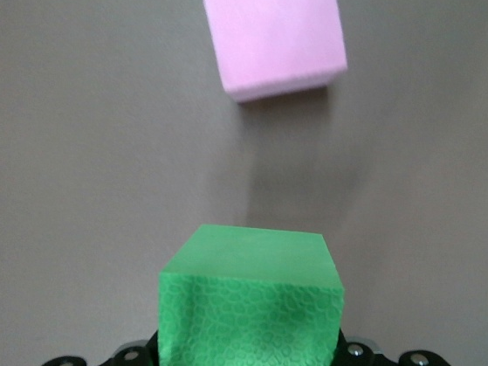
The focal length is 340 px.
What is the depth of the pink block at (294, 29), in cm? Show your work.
Real size ≈ 5.9 cm
Opposite edges: (213, 44), (340, 22)
Apparent size = √((340 - 213)² + (44 - 22)²) = 129 px
Distance = focal length × real size / apparent size = 340 × 5.9 / 129 = 15.6 cm
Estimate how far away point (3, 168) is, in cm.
22.0
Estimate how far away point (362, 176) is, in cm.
22.5
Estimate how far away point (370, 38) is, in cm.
20.9
